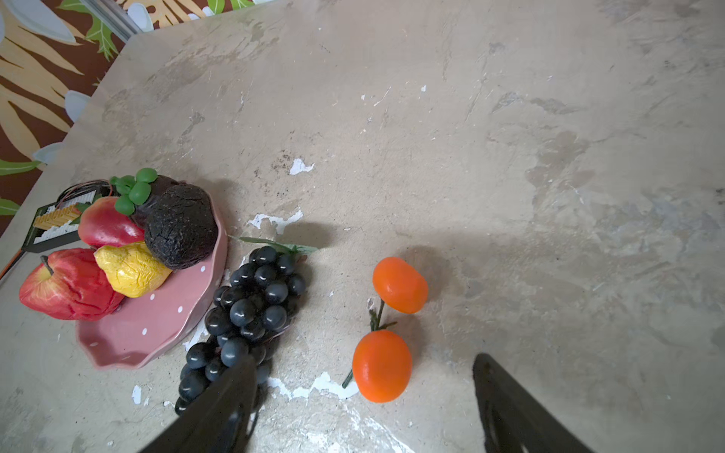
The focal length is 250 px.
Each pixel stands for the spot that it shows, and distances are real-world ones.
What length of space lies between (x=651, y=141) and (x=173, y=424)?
328 mm

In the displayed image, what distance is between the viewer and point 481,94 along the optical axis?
0.858 ft

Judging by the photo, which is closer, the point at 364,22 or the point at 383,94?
the point at 383,94

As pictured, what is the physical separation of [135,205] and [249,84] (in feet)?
0.745

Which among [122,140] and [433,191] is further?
[122,140]

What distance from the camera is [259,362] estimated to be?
0.651 feet

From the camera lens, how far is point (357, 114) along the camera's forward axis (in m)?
0.301

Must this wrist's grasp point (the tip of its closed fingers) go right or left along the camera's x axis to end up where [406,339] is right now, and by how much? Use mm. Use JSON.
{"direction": "right", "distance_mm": 36}

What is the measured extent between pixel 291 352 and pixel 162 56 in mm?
604

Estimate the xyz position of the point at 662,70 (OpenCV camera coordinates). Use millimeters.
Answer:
(260, -125, 218)

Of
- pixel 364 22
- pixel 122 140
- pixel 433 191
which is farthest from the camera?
pixel 122 140

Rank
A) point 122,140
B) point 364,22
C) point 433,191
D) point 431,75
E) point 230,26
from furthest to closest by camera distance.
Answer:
1. point 230,26
2. point 122,140
3. point 364,22
4. point 431,75
5. point 433,191

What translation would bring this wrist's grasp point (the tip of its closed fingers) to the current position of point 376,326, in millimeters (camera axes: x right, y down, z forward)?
(13, 27, 116)

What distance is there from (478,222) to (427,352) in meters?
0.108

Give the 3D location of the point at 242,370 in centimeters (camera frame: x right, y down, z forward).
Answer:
(-4.0, 4.6, 8.7)

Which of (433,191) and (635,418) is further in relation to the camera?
(433,191)

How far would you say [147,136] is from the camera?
1.366 ft

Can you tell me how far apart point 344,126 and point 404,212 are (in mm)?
129

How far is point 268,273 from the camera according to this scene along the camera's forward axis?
0.213m

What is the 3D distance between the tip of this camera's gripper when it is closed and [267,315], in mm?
124

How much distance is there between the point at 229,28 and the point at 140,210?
38.0 centimetres

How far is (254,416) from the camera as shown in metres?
0.215

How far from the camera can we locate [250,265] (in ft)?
0.734

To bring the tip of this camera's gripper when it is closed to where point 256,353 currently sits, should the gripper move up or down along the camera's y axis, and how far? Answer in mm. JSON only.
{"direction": "down", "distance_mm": 42}

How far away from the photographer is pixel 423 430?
180 mm

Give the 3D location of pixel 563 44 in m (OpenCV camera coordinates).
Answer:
(0.204, -0.170, 0.255)

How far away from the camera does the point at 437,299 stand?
0.206 metres
